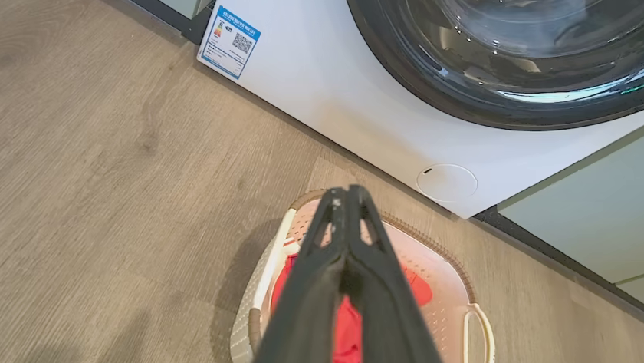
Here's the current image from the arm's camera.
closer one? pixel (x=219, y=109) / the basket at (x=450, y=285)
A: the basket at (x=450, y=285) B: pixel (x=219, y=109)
A
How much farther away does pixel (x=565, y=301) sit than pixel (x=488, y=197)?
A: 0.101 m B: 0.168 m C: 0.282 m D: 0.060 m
B
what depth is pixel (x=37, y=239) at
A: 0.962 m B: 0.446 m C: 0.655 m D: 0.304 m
B
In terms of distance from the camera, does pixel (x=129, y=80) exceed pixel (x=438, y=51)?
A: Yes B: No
A
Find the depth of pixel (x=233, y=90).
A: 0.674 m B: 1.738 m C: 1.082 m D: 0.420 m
A
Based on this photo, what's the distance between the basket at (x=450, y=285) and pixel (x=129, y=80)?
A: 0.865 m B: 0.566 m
B
